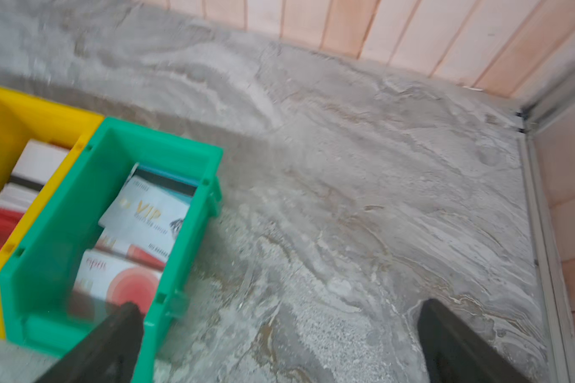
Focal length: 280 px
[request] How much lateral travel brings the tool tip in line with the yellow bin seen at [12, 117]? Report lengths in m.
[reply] 0.280 m left or so.
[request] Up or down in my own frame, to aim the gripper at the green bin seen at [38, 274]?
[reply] It's down.
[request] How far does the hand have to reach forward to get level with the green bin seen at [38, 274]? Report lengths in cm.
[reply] 10.0 cm forward.
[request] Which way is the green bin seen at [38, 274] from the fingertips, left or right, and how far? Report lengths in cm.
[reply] About 19.5 cm left.
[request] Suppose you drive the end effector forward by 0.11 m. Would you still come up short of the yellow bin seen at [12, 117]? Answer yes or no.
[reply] Yes
